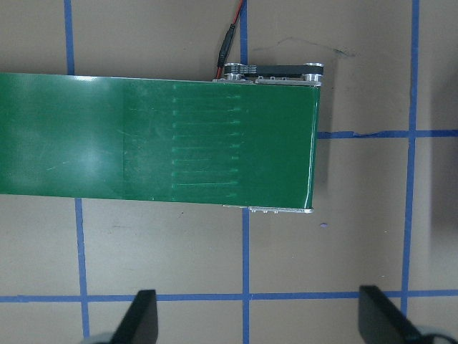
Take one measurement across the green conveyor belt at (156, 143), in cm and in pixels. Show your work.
True size ≈ 14.4 cm
Opposite edges: (154, 199), (160, 80)
Size in pixels = √((160 − 154)² + (199 − 80)²) = 119 px
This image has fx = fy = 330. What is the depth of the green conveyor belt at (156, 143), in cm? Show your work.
Depth = focal length × true size / size in pixels = 330 × 14.4 / 119 = 39.9 cm
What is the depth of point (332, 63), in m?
0.457
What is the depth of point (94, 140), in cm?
40.2
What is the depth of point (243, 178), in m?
0.403
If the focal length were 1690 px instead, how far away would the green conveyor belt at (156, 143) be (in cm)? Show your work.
Depth = focal length × true size / size in pixels = 1690 × 14.4 / 119 = 204.5 cm
